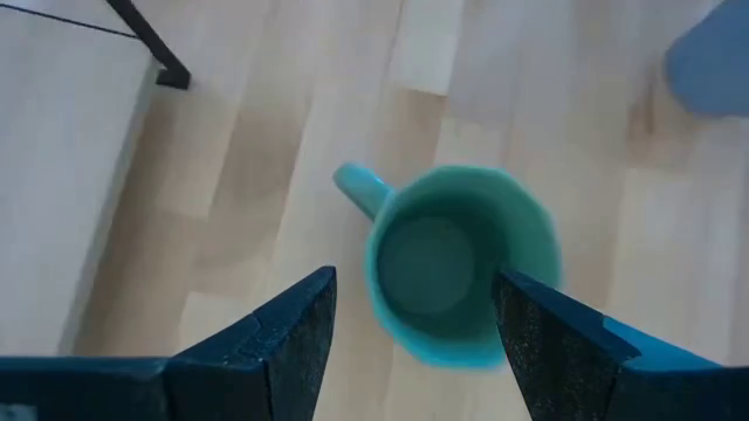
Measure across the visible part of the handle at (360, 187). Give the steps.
Physical size ≈ 1.7 cm
Edges: (351, 199), (373, 172)
Size in pixels = √((373 − 351)² + (199 − 172)²) = 35 px
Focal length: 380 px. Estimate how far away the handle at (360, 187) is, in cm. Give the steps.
Distance from the camera = focal length × physical size ÷ size in pixels = 380 × 1.7 ÷ 35 = 18.5 cm
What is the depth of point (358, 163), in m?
0.262
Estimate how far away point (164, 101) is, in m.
0.257
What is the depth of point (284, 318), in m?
0.072
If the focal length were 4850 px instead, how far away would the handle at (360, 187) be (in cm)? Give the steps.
Distance from the camera = focal length × physical size ÷ size in pixels = 4850 × 1.7 ÷ 35 = 235.6 cm
